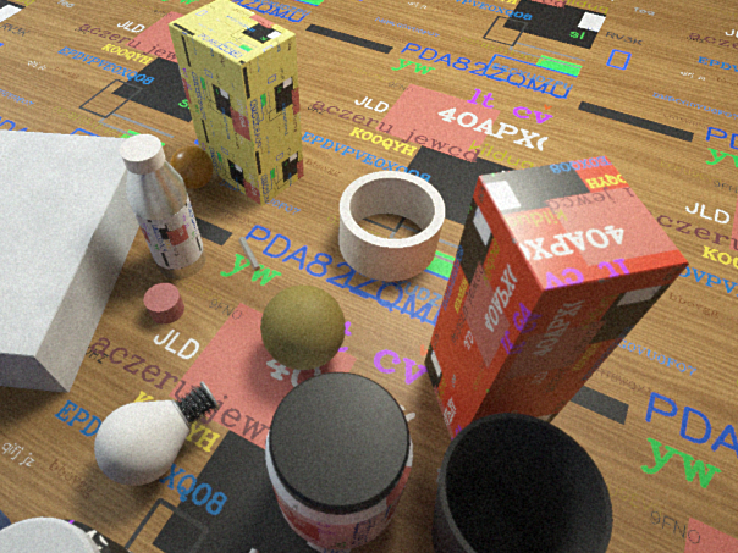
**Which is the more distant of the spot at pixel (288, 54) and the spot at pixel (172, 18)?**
spot at pixel (172, 18)

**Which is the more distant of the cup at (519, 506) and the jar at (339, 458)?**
cup

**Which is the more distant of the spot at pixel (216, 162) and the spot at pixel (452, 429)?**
spot at pixel (216, 162)

